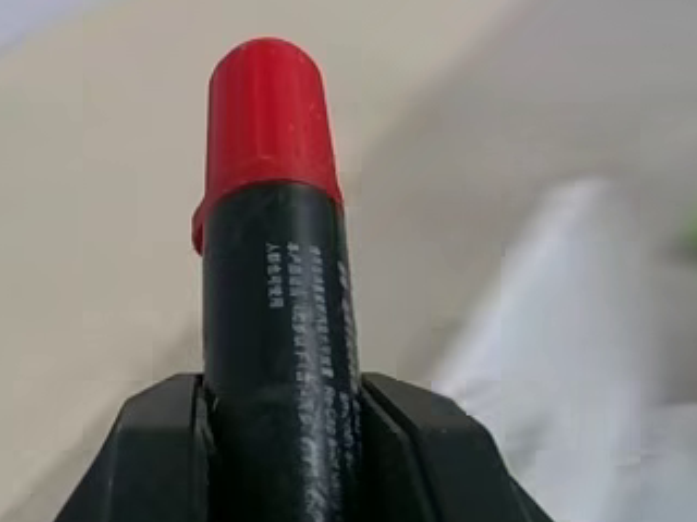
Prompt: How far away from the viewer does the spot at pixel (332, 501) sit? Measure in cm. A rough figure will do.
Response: Maybe 8 centimetres.

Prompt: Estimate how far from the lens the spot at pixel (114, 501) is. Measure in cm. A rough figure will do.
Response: About 6 centimetres.

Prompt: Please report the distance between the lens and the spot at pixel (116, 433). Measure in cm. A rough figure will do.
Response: About 7 centimetres.

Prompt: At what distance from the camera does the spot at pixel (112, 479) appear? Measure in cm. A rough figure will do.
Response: Roughly 7 centimetres.

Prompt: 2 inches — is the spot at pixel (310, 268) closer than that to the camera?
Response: no

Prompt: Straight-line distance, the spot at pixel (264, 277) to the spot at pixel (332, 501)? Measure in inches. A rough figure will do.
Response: That's roughly 1 inch.

